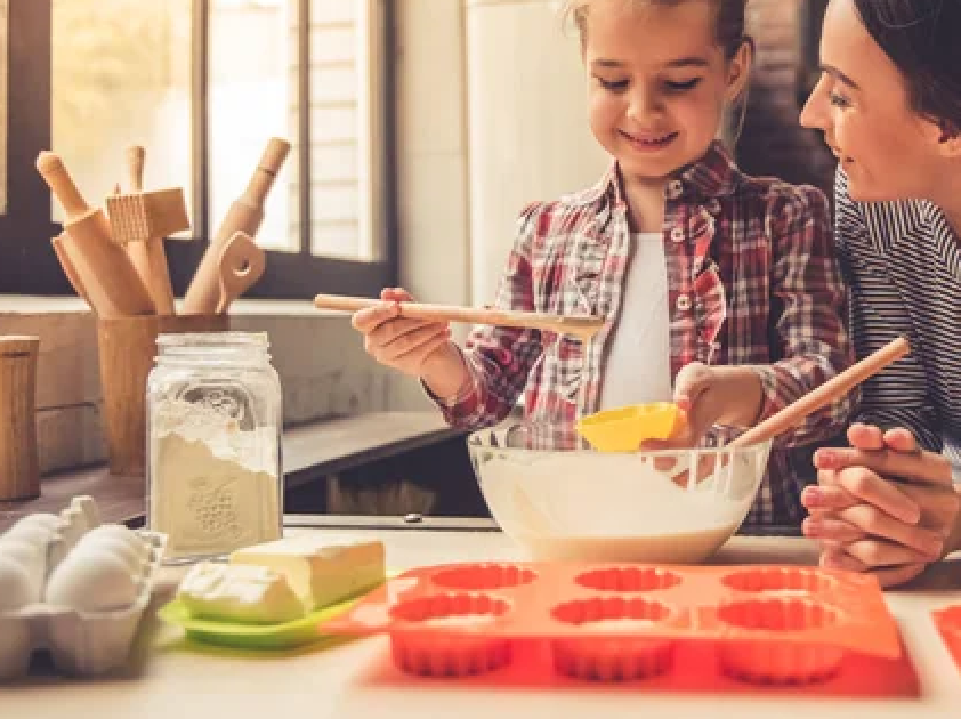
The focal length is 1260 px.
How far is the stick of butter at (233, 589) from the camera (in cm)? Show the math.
Edges: (175, 596), (306, 609)
Real size ≈ 7.8 cm
Apparent size = sqrt((306 - 175)^2 + (609 - 596)^2) = 132 px
Depth = focal length * real size / apparent size = 1260 * 7.8 / 132 = 74.5 cm
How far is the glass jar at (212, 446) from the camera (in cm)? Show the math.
Edges: (212, 333), (215, 558)
Real size ≈ 18.0 cm
Apparent size = sqrt((215 - 212)^2 + (558 - 333)^2) = 225 px
Depth = focal length * real size / apparent size = 1260 * 18.0 / 225 = 100.8 cm
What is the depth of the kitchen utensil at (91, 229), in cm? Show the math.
Edges: (39, 153), (133, 315)
Real size ≈ 22.0 cm
Apparent size = sqrt((133 - 39)^2 + (315 - 153)^2) = 187 px
Depth = focal length * real size / apparent size = 1260 * 22.0 / 187 = 148.2 cm
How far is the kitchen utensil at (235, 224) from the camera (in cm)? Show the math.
Edges: (280, 137), (196, 314)
Real size ≈ 27.9 cm
Apparent size = sqrt((280 - 196)^2 + (314 - 137)^2) = 196 px
Depth = focal length * real size / apparent size = 1260 * 27.9 / 196 = 179.4 cm
